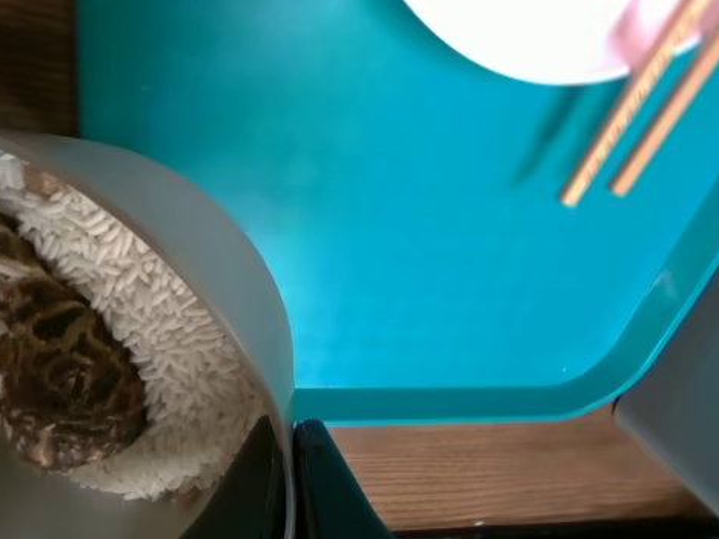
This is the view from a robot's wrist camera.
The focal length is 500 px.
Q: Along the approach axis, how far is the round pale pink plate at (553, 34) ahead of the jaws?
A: That'd be 0.128 metres.
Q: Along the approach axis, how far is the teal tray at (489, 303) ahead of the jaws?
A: That'd be 0.151 metres.
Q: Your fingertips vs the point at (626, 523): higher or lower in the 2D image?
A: In the 2D image, the fingertips appear higher than the point at (626, 523).
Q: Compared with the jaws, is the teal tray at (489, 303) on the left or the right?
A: Right, as far as I can tell.
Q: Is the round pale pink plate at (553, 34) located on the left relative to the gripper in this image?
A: no
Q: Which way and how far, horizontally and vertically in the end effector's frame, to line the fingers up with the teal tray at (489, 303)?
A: You'd move 0.103 metres right and 0.059 metres down.
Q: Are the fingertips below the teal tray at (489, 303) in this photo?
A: Yes.
